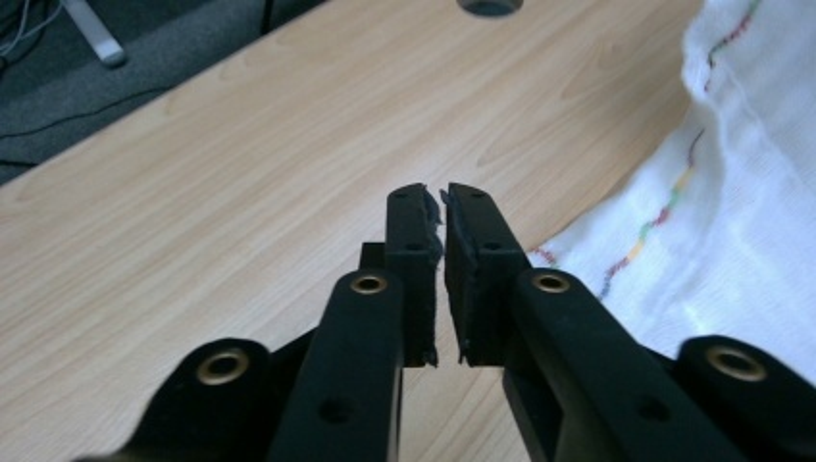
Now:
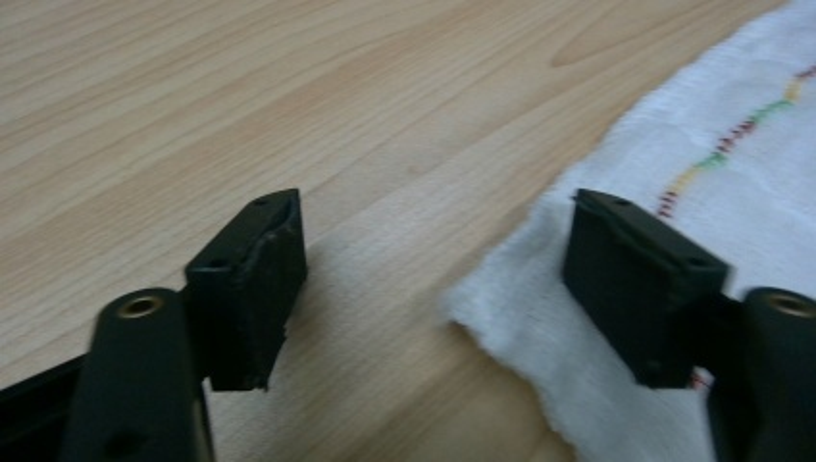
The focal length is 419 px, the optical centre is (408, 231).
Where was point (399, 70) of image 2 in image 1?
[389, 180]
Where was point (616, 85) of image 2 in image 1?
[515, 173]
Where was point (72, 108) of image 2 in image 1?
[208, 225]
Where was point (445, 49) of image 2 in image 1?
[414, 163]
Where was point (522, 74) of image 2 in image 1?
[460, 173]
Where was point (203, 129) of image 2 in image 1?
[283, 229]
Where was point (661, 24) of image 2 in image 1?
[542, 130]
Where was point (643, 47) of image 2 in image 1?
[531, 146]
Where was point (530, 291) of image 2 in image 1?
hidden
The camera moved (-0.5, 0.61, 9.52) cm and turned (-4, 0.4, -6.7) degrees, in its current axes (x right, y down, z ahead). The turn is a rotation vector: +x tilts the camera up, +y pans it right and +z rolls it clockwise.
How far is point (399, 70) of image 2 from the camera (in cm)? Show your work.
Match in image 1: (389, 180)
Lens distortion: small
With the camera's turn undone = (389, 180) rotated by (4, -0.4, 6.7) degrees = (394, 148)
Shift in y = 148 - 70 = 78 px
Pixels from centre = 148 - 231 = -83 px
Depth = (focal length * move down - pixels from centre * move ahead) / shift = (419 * 0.61 - (-83) * 9.52) / 78 = (255.59 - (-790.16)) / 78 = 1045.75 / 78 = 13.4 cm
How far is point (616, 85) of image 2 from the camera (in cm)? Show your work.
Match in image 1: (515, 173)
Lens distortion: small
With the camera's turn undone = (515, 173) rotated by (4, -0.4, 6.7) degrees = (521, 156)
Shift in x = 521 - 616 = -95 px
Pixels from centre = 521 - 408 = 113 px
Depth = (focal length * move right - pixels from centre * move ahead) / shift = (419 * (-0.5) - 113 * 9.52) / (-95) = (-209.5 - 1075.76) / (-95) = -1285.26 / (-95) = 13.5 cm
